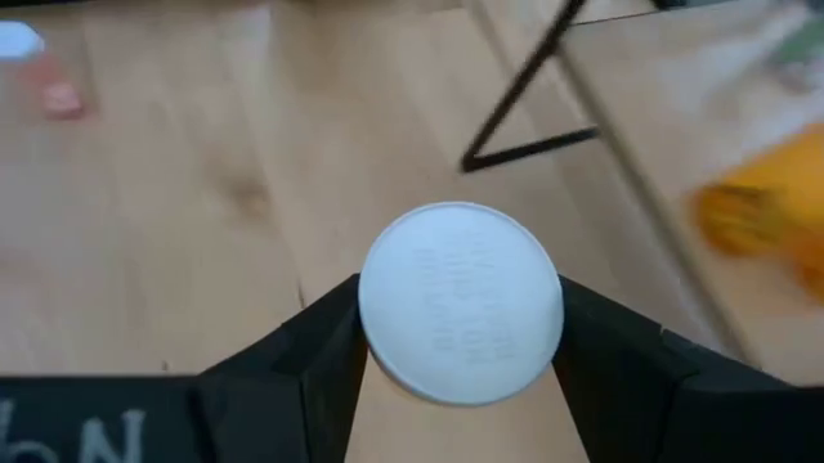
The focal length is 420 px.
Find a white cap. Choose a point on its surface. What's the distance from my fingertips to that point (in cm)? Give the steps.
Where the fingertips would meet: at (454, 303), depth ≈ 10.9 cm
White cap: at (461, 302), depth ≈ 9.0 cm
Forward = object depth - fingertip depth = 9.0 - 10.9 = -1.9 cm
Right of the fingertips ≈ 0.0 cm
Down from the fingertips ≈ -0.3 cm
Straight-line distance = sqrt(forward^2 + right^2 + down^2) = sqrt((-1.9)^2 + 0.0^2 + (-0.3)^2) = 1.9 cm
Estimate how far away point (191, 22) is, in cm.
35.4
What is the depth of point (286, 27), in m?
0.376
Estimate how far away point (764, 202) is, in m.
0.167
